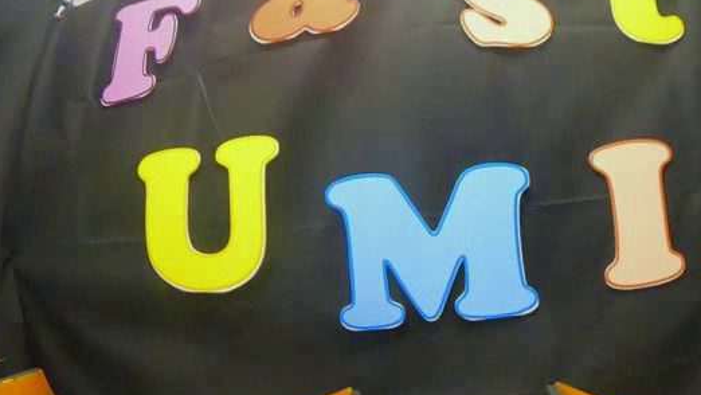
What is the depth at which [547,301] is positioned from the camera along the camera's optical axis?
0.62 metres

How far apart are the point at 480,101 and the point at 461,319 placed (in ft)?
1.36

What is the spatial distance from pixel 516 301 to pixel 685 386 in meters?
0.40

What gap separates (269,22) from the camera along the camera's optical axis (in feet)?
2.66

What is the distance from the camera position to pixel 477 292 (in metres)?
0.65

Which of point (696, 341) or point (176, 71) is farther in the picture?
point (176, 71)

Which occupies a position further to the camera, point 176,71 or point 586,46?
point 176,71

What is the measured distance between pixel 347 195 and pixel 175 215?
1.144 feet

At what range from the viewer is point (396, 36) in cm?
74.3

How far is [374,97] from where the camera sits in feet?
2.41

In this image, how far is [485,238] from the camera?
2.156 ft

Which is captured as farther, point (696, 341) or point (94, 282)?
point (94, 282)

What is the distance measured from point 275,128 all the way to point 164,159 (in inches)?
9.93

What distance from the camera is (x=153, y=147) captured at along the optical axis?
825 millimetres

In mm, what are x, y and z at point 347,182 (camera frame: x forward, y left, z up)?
(725, 6, 29)

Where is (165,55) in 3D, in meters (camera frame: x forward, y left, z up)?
(0.845, 0.423, 0.349)

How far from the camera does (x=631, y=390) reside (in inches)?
21.98

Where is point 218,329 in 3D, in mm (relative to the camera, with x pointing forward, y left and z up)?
(753, 260, -274)

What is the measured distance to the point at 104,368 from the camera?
76.9cm

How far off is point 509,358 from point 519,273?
164 mm

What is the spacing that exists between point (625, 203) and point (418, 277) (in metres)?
0.38
